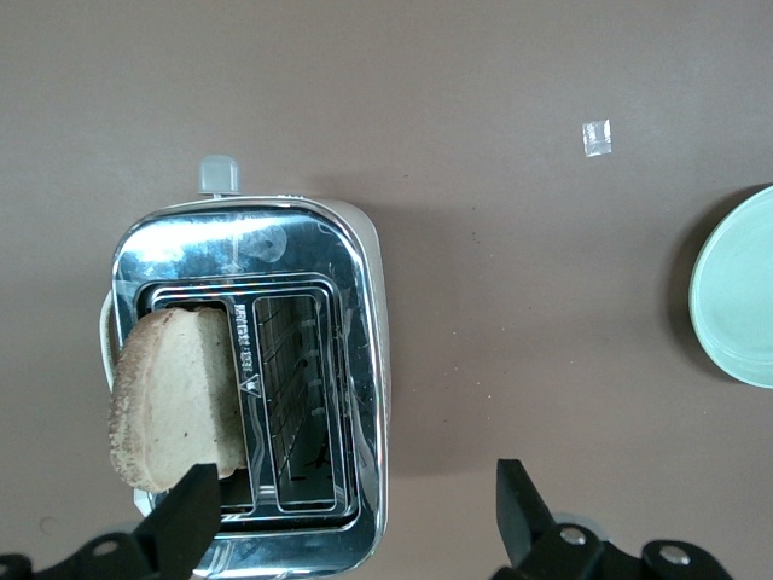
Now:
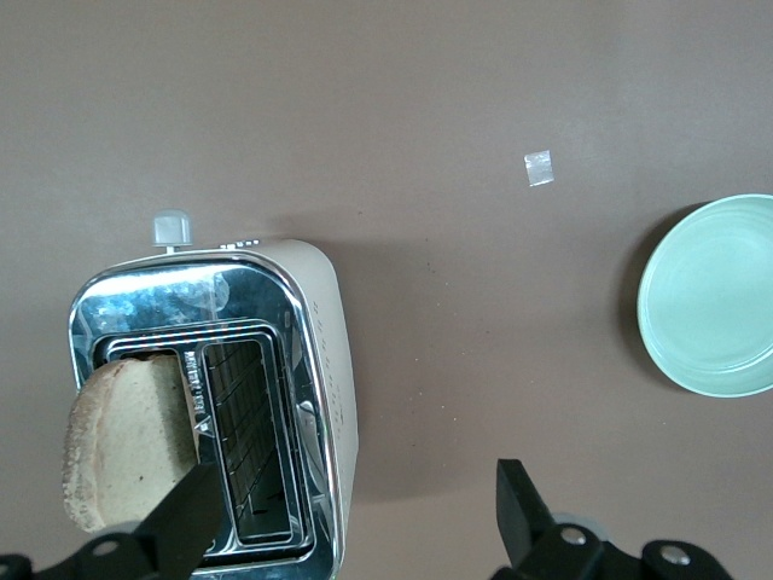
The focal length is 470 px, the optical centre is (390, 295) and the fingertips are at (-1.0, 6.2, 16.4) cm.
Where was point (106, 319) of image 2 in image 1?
[153, 265]
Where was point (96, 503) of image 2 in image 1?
[144, 456]
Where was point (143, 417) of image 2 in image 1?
[188, 371]
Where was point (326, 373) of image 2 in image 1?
[379, 337]
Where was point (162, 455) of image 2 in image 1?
[205, 412]
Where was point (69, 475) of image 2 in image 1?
[116, 425]
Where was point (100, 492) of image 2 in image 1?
[148, 445]
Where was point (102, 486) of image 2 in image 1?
[149, 439]
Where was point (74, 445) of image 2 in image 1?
[122, 394]
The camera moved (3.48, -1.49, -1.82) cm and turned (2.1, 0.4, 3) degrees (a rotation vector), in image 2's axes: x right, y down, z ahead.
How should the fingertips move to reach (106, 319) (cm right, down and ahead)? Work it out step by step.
In image 1: (153, 265)
Lens distortion: small
Without the rotation = (153, 265) rotated by (-2.1, -0.4, -3) degrees = (148, 295)
Parallax in x = 148 - 106 = 42 px
Pixels from centre = 148 - 390 = -242 px
Depth = (focal length · move right - pixels from centre · move ahead) / parallax = (470 · 3.48 - (-242) · (-1.82)) / 42 = (1635.6 - 440.44) / 42 = 1195.16 / 42 = 28.5 cm
Right of the camera = (x - centre x) · depth / focal length = (106 - 390) · 28.5 / 470 = -17.2 cm
Down from the camera = (y - centre y) · depth / focal length = (319 - 295) · 28.5 / 470 = 1.5 cm
Offset = (right, down, depth) - fingertips = (-17.2, 1.5, 28.5) - (-1.0, 6.2, 16.4) = (-16.2, -4.7, 12.1) cm
Between the fingers? no
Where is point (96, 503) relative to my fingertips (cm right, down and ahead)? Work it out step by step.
In image 1: (144, 456)
Lens distortion: small
Without the rotation = (144, 456) rotated by (-2.1, -0.4, -3) degrees = (146, 489)
Parallax in x = 146 - 96 = 50 px
Pixels from centre = 146 - 390 = -244 px
Depth = (focal length · move right - pixels from centre · move ahead) / parallax = (470 · 3.48 - (-244) · (-1.82)) / 50 = (1635.6 - 444.08) / 50 = 1191.52 / 50 = 23.8 cm
Right of the camera ≈ -15.1 cm
Down from the camera ≈ 10.7 cm
Offset = (right, down, depth) - fingertips = (-15.1, 10.7, 23.8) - (-1.0, 6.2, 16.4) = (-14.1, 4.5, 7.4) cm
Between the fingers? no
